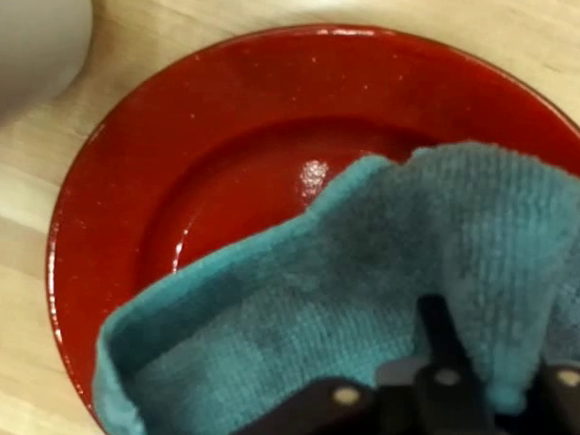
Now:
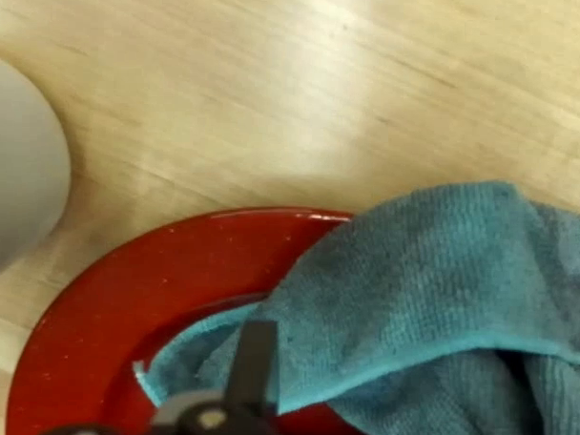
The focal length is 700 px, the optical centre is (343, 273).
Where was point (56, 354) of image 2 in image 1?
[91, 200]
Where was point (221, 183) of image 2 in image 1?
[243, 15]
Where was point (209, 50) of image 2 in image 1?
out of view
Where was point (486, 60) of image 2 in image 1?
out of view
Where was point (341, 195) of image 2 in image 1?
[364, 18]
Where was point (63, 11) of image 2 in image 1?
out of view
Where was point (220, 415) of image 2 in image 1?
on the gripper
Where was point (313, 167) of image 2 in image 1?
out of view
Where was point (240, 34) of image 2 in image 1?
out of view
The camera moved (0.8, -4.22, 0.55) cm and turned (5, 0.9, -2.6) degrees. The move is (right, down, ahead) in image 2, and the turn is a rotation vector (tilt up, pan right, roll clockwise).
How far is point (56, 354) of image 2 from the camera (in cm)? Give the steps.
In image 1: (91, 200)
Lens distortion: small
With the camera's turn undone = (91, 200) rotated by (-5, -0.9, 2.6) degrees = (82, 250)
Shift in y = 250 - 354 = -104 px
Pixels from centre = 250 - 273 = -23 px
Depth = (focal length * move down - pixels from centre * move ahead) / shift = (700 * (-4.22) - (-23) * 0.55) / (-104) = (-2954 - (-12.65)) / (-104) = -2941.35 / (-104) = 28.3 cm
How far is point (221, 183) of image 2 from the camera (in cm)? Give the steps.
In image 1: (243, 15)
Lens distortion: small
With the camera's turn undone = (243, 15) rotated by (-5, -0.9, 2.6) degrees = (245, 78)
Shift in y = 78 - 183 = -105 px
Pixels from centre = 78 - 273 = -195 px
Depth = (focal length * move down - pixels from centre * move ahead) / shift = (700 * (-4.22) - (-195) * 0.55) / (-105) = (-2954 - (-107.25)) / (-105) = -2846.75 / (-105) = 27.1 cm
